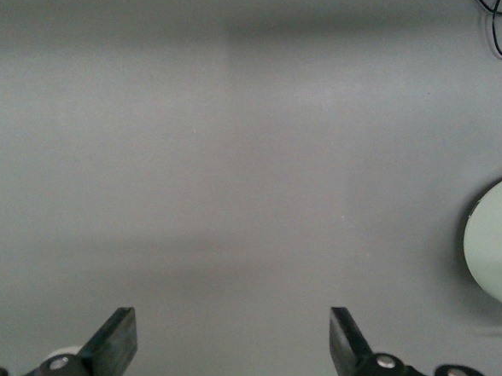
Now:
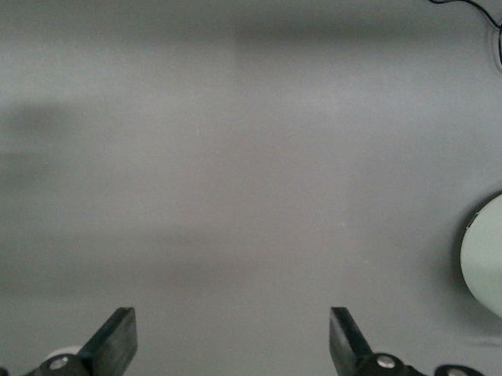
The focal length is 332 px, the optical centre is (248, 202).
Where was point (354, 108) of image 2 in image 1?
[349, 101]
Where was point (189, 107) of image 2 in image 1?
[184, 108]
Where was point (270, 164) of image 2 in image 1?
[267, 160]
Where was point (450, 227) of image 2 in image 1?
[452, 216]
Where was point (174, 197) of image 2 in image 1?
[174, 196]
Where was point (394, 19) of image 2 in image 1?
[385, 9]
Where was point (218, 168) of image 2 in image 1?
[216, 166]
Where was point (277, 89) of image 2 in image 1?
[270, 86]
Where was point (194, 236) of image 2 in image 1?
[195, 235]
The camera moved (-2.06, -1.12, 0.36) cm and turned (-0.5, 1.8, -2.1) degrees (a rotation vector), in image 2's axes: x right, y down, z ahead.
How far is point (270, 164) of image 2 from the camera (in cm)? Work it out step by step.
Same point in image 1: (267, 160)
Lens distortion: small
Corrected for the turn = (267, 160) rotated by (0.5, -1.8, 2.1) degrees = (258, 158)
Disparity in x = 258 - 270 = -12 px
Pixels from centre = 258 - 248 = 10 px
Depth = (focal length * move right - pixels from centre * move ahead) / disparity = (332 * (-2.06) - 10 * 0.36) / (-12) = (-683.92 - 3.6) / (-12) = -687.52 / (-12) = 57.3 cm
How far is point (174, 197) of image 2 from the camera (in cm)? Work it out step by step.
Same point in image 1: (174, 196)
Lens distortion: small
Corrected for the turn = (174, 196) rotated by (0.5, -1.8, 2.1) degrees = (163, 190)
Disparity in x = 163 - 174 = -11 px
Pixels from centre = 163 - 248 = -85 px
Depth = (focal length * move right - pixels from centre * move ahead) / disparity = (332 * (-2.06) - (-85) * 0.36) / (-11) = (-683.92 - (-30.6)) / (-11) = -653.32 / (-11) = 59.4 cm
